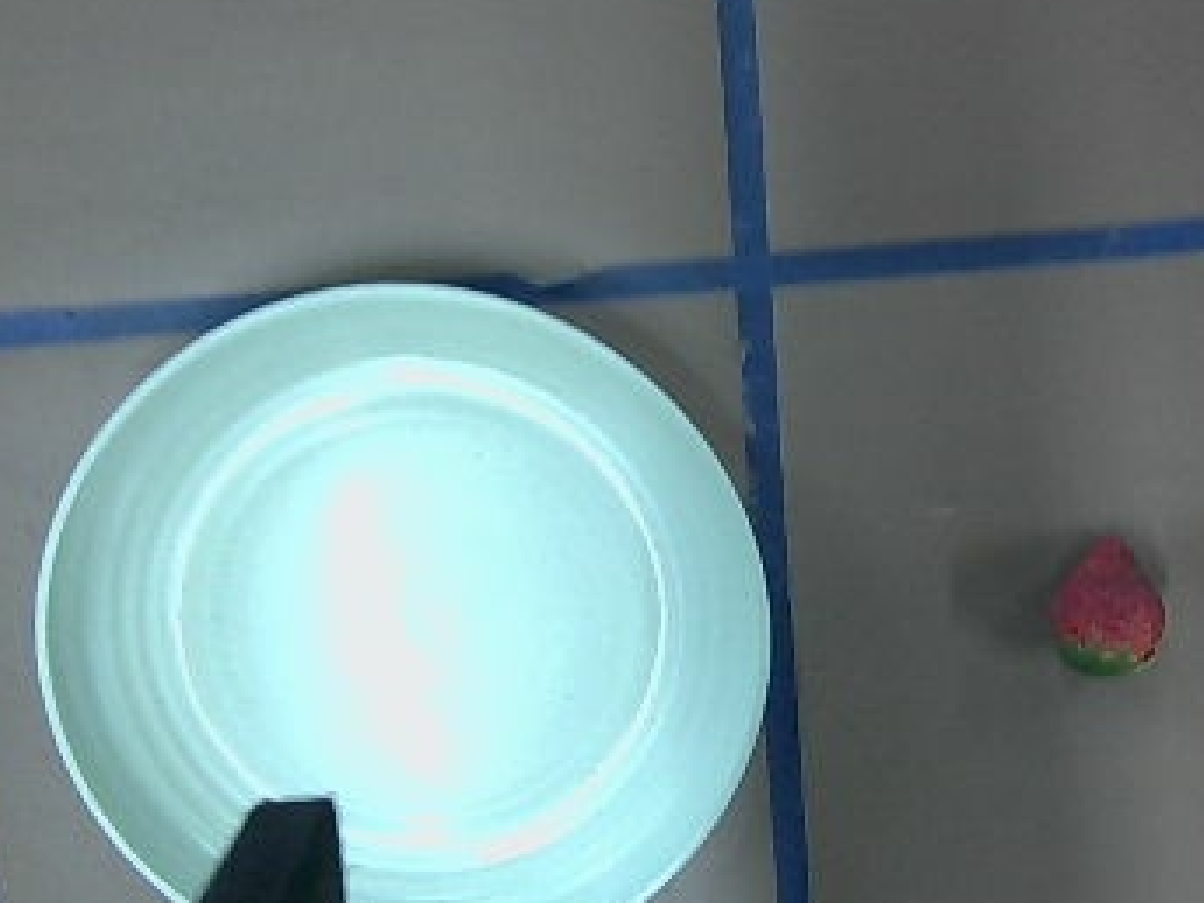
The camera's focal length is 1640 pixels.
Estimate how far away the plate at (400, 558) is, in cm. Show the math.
Physical span ~ 19.8 cm
Opposite edges: (66, 488), (744, 764)
Apparent span = sqrt((744 - 66)**2 + (764 - 488)**2) = 732 px
Depth = focal length * physical span / apparent span = 1640 * 19.8 / 732 = 44.4 cm
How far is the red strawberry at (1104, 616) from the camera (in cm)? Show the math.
Physical span ~ 3.2 cm
Opposite edges: (1073, 569), (1139, 668)
Apparent span = sqrt((1139 - 1073)**2 + (668 - 569)**2) = 119 px
Depth = focal length * physical span / apparent span = 1640 * 3.2 / 119 = 44.1 cm
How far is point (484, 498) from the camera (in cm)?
45.4
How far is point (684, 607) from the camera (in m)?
0.46
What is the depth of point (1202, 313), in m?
0.46
